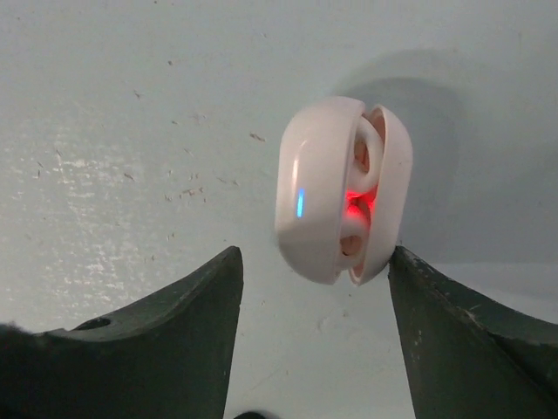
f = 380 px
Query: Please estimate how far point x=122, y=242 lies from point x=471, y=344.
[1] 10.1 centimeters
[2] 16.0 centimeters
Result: [2] 16.0 centimeters
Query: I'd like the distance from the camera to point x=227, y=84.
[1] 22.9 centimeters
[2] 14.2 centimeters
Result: [2] 14.2 centimeters
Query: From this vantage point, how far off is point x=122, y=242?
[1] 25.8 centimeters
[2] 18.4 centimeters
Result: [2] 18.4 centimeters
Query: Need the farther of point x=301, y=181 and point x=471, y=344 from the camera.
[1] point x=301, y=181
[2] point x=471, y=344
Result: [1] point x=301, y=181
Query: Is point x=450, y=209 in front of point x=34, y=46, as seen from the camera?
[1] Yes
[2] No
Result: [1] Yes
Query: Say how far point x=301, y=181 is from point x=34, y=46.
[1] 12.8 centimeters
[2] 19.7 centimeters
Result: [1] 12.8 centimeters
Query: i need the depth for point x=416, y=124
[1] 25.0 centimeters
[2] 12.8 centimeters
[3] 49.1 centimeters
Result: [2] 12.8 centimeters
